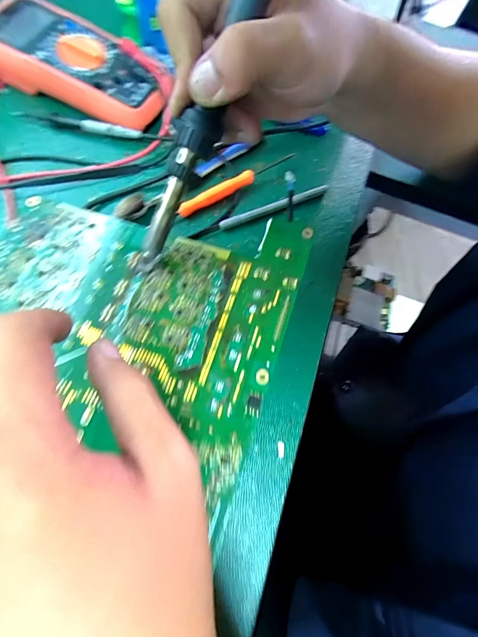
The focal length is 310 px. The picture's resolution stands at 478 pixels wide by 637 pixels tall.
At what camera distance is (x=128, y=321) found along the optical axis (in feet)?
0.605

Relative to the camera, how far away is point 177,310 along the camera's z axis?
0.187m

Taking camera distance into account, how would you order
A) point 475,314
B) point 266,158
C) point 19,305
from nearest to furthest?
point 19,305, point 475,314, point 266,158

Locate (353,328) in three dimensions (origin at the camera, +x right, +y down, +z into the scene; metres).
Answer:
(0.328, 0.033, 0.892)

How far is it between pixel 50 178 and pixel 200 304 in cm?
21.0

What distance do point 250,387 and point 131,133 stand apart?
0.891ft

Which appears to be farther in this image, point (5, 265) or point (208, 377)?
point (5, 265)

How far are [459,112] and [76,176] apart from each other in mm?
323

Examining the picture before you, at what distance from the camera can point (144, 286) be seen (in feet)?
0.632

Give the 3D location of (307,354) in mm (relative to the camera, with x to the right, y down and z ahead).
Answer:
(55, 30, 250)

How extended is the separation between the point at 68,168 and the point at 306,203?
0.225m

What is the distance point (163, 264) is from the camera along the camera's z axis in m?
0.199

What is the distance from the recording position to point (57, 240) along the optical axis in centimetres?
20.4

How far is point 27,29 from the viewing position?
306 millimetres

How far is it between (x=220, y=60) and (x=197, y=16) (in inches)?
1.20

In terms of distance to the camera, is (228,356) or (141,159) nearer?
(228,356)

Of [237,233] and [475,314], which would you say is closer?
[475,314]

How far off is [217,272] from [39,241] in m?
0.121

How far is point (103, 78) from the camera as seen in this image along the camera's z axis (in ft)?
0.981

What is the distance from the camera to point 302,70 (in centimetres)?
15.3

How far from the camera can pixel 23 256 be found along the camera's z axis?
19.9 cm

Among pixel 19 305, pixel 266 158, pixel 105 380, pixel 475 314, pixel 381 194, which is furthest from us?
pixel 381 194

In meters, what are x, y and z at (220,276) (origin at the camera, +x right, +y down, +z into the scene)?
(-0.012, -0.025, 0.196)
